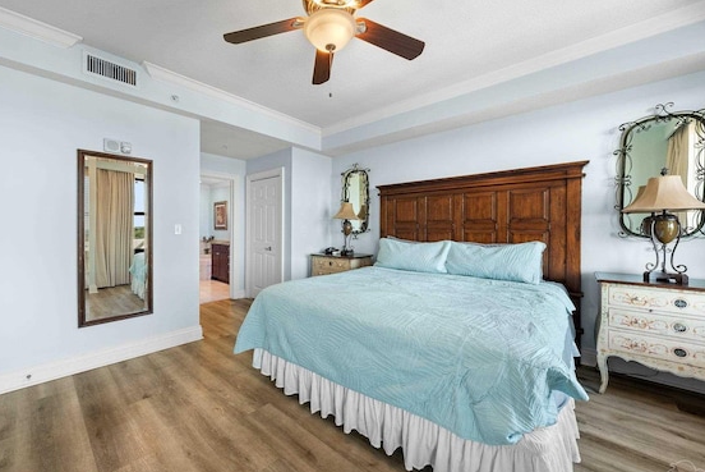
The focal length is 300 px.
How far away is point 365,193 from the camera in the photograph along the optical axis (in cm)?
450

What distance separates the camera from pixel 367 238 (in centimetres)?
451

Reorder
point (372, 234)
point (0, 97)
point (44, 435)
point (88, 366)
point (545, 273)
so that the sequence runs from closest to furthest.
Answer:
point (44, 435) < point (0, 97) < point (88, 366) < point (545, 273) < point (372, 234)

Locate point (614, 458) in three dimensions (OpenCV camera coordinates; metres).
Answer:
(1.41, 1.20, 1.77)

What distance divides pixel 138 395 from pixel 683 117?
15.7 feet

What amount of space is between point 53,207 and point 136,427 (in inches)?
75.5

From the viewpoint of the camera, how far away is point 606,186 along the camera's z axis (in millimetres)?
2897

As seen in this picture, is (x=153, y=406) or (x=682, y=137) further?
(x=682, y=137)

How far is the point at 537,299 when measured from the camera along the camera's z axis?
216 centimetres

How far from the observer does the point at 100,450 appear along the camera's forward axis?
5.24 feet

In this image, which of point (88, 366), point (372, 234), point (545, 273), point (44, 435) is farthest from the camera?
point (372, 234)

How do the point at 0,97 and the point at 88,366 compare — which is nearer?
the point at 0,97

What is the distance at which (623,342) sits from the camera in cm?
241

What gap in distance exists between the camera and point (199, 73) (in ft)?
9.10

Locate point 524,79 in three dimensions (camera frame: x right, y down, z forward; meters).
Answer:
(1.55, -1.44, 2.87)

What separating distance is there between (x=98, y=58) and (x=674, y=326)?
4845mm

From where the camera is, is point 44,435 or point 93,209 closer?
point 44,435

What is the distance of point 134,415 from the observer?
75.4 inches

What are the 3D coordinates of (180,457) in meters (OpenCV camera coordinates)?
(-0.95, 1.21, 1.59)

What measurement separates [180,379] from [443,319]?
7.14ft

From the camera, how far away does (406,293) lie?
224cm

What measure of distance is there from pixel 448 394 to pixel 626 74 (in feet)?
9.29

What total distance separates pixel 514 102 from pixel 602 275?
5.62 feet
